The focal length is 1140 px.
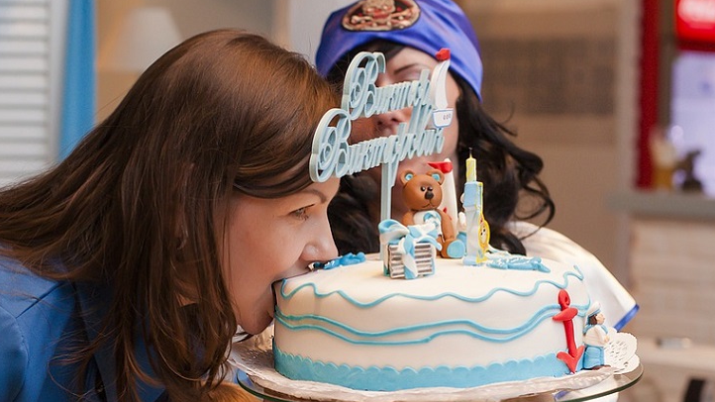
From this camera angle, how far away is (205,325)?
1363 mm

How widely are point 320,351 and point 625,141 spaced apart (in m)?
4.90

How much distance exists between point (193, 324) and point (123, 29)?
9.05 feet

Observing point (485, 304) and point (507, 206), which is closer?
point (485, 304)

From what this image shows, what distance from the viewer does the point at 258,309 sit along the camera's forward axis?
4.84 ft

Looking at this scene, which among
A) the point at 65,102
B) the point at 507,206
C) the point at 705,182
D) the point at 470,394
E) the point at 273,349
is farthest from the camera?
the point at 705,182

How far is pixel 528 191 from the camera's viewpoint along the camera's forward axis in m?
2.07

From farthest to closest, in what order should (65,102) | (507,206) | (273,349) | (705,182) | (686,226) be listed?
(705,182)
(686,226)
(65,102)
(507,206)
(273,349)

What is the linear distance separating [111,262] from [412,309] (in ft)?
1.22

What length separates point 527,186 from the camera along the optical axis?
6.70ft

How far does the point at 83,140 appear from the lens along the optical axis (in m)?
1.47

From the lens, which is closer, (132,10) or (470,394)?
(470,394)

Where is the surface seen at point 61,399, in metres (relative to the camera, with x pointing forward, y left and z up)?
(1.38, 0.36, -0.24)

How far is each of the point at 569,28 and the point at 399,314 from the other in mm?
5044

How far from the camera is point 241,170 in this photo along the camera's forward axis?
1353 millimetres

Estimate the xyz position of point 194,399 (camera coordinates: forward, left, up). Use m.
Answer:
(1.42, 0.21, -0.25)

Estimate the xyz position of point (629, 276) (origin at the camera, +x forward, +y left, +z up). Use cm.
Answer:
(600, -140, -39)

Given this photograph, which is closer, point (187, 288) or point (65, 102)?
point (187, 288)

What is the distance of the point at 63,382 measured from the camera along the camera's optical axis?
4.48ft

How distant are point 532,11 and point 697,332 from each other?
1.90m

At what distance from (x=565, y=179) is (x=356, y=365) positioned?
5.00 m

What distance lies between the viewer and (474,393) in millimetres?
1300

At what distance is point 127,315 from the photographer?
4.50ft
